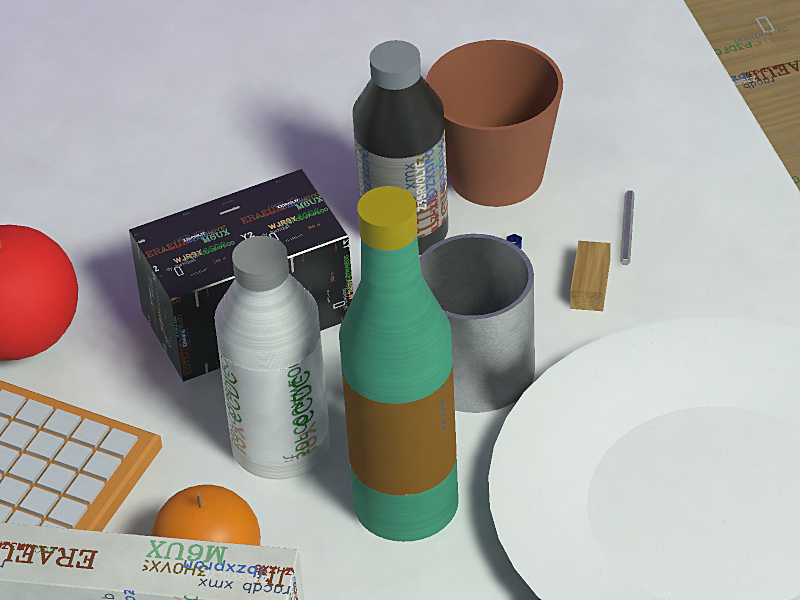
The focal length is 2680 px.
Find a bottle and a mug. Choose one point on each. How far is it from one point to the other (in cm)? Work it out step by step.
Bottle: pixel (398, 380), depth ≈ 141.3 cm
Mug: pixel (487, 339), depth ≈ 153.0 cm
Gap across the image ≈ 5.4 cm
Depth gap = 153.0 - 141.3 = 11.7 cm
Distance = √(gap across the image² + depth gap²) = √(5.4² + 11.7²) = 12.9 cm
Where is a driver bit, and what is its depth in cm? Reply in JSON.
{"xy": [627, 227], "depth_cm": 167.0}
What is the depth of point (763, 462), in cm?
153.2
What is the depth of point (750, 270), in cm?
164.6
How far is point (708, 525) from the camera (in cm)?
150.1
